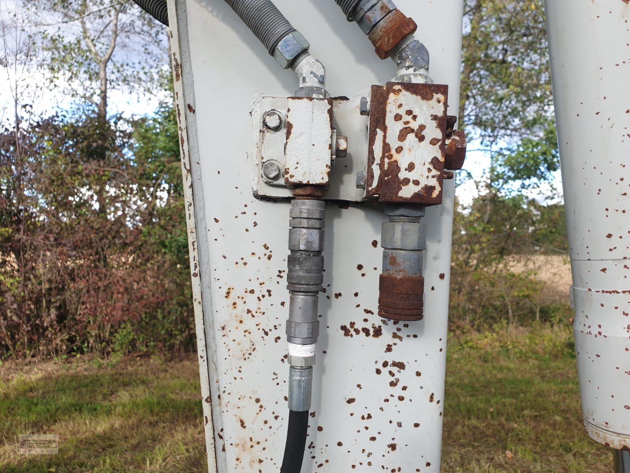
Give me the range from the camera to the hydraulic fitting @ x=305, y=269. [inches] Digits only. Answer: 23.6
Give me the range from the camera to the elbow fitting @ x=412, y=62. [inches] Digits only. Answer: 24.1
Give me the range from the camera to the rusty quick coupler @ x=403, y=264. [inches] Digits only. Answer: 23.7
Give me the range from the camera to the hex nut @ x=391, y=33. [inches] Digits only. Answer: 23.8
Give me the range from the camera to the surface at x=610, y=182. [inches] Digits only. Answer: 25.2
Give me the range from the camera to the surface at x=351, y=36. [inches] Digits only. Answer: 25.7
